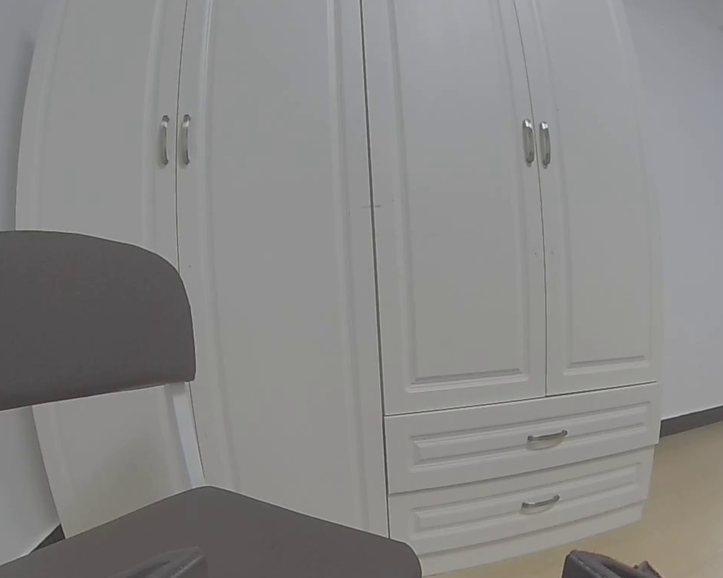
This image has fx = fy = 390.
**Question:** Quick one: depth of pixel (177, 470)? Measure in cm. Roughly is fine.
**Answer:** Approximately 74 cm.

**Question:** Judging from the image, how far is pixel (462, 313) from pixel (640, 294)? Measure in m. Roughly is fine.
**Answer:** Approximately 0.52 m.

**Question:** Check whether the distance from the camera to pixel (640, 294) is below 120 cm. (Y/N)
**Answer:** Y.

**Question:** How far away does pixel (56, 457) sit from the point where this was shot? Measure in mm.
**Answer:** Approximately 701 mm.

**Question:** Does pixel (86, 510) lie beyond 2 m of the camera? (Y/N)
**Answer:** N.

